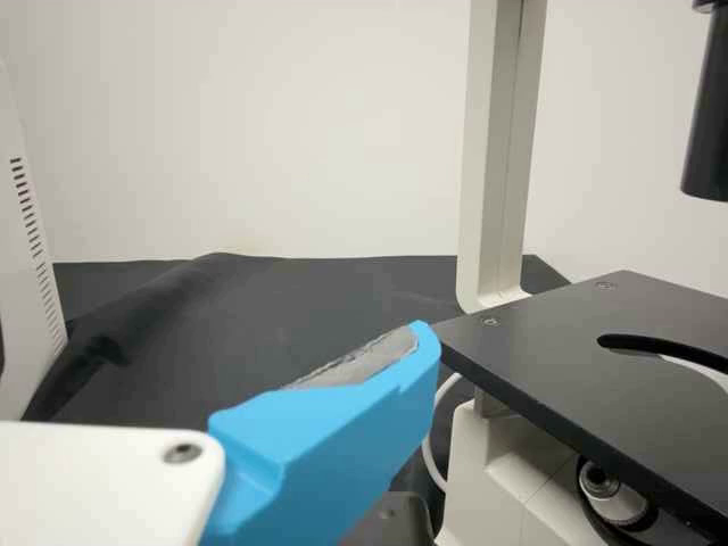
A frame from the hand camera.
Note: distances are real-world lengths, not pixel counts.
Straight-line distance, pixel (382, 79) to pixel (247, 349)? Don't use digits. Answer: Fifty-eight centimetres.
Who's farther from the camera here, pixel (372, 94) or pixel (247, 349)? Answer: Pixel (372, 94).
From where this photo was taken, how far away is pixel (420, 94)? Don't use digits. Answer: Ninety-seven centimetres.
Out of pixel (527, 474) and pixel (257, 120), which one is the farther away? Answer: Pixel (257, 120).
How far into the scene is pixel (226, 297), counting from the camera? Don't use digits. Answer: Eighty-nine centimetres.
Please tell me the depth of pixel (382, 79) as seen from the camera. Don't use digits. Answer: Ninety-six centimetres.
